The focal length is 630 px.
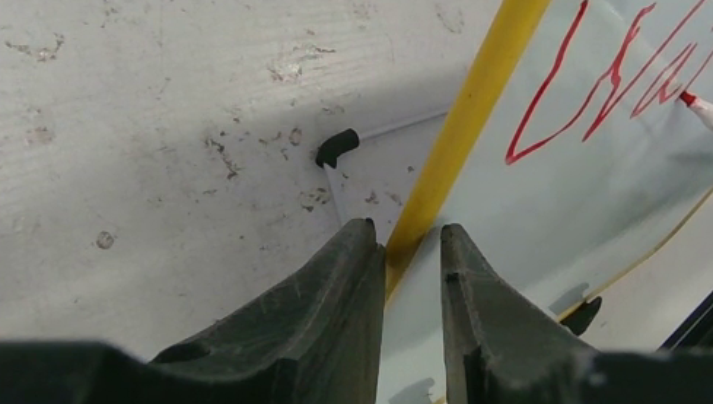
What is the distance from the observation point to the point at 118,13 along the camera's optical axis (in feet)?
0.878

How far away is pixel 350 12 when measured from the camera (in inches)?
13.38

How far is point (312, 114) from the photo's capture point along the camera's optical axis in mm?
324

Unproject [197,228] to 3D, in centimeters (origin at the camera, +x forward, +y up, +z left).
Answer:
(28.5, -1.1, 6.8)

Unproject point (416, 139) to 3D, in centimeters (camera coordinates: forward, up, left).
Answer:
(36.6, 3.7, -3.6)

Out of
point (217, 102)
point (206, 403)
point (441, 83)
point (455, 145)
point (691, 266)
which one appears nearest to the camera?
point (206, 403)

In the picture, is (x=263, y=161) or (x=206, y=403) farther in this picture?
(x=263, y=161)

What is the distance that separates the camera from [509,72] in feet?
0.385

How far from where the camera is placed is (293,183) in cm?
31.5

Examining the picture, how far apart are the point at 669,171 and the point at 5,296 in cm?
27.0

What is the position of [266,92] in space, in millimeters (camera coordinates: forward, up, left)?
(308, 53, 42)

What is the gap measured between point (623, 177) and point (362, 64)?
0.165 m

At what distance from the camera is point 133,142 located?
270 mm

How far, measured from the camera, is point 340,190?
0.332 metres

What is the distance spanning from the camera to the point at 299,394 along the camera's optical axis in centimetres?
6.6

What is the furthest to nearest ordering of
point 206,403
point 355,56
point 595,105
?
point 355,56 → point 595,105 → point 206,403

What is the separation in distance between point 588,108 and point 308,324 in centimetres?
10.4

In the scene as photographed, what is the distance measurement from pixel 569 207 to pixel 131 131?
177mm

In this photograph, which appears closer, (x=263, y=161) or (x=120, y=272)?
(x=120, y=272)

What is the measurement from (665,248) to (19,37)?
51.3 centimetres

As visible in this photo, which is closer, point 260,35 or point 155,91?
point 155,91

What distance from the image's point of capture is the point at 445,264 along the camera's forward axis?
0.385ft

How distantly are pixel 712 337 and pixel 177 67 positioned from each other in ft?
1.783
